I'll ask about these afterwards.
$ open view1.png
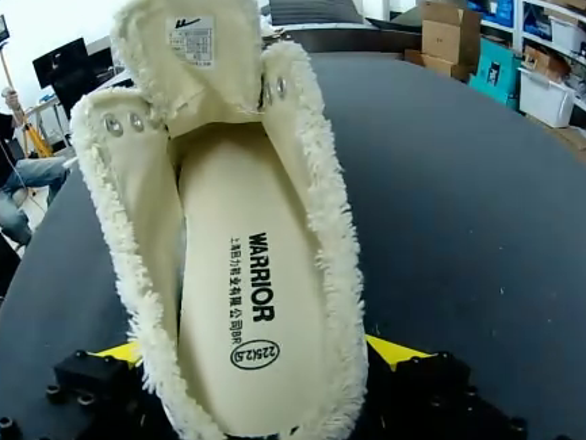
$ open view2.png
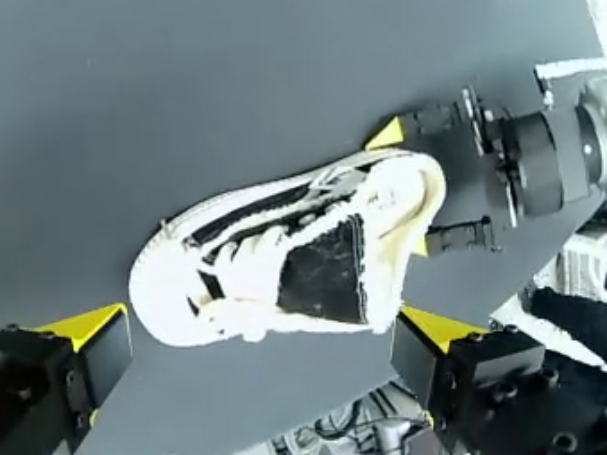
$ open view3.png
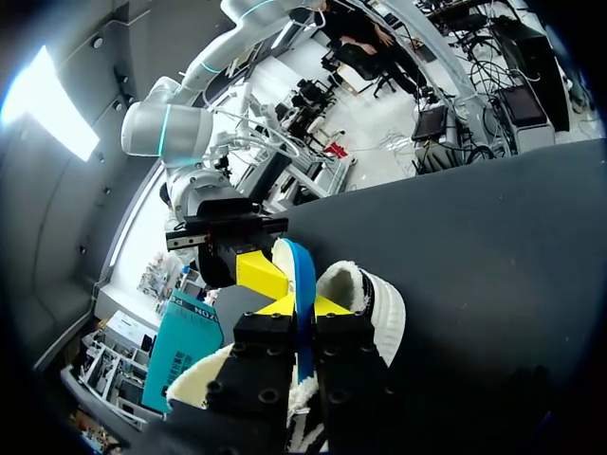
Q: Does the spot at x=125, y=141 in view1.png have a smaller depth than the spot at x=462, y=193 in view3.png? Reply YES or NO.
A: YES
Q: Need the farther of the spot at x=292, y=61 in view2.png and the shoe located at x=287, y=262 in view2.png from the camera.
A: The spot at x=292, y=61 in view2.png
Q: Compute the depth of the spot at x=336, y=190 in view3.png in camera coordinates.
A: 181.2 cm
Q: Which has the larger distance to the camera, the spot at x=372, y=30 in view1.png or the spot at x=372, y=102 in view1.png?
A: The spot at x=372, y=30 in view1.png
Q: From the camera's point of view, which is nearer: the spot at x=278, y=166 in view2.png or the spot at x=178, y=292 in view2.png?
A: The spot at x=178, y=292 in view2.png
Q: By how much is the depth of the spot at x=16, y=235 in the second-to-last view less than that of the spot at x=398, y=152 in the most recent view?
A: 126.6 cm
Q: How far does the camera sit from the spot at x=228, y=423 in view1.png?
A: 6.6 cm
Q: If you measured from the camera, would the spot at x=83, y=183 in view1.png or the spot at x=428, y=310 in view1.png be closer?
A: The spot at x=428, y=310 in view1.png
